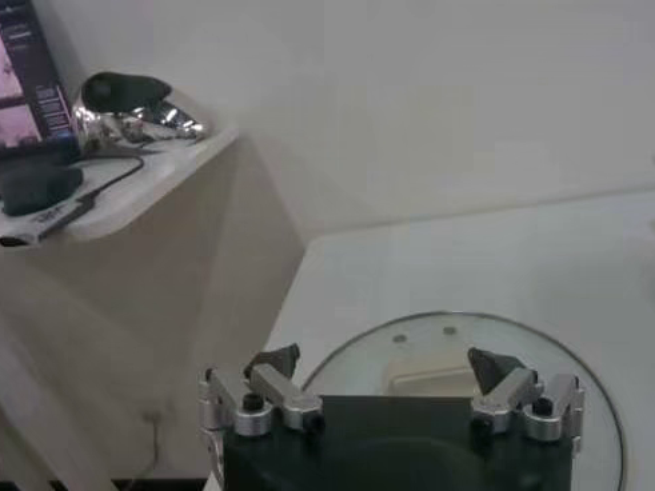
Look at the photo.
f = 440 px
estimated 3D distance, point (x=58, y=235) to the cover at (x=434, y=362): 14.6 inches.
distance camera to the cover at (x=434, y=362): 16.5 inches.
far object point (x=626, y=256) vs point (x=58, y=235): Point (x=626, y=256).
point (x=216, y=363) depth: 37.9 inches.
